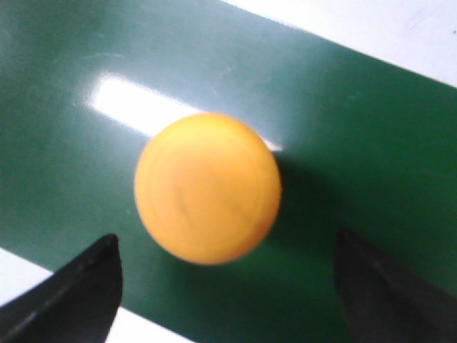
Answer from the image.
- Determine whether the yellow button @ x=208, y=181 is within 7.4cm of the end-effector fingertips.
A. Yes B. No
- A
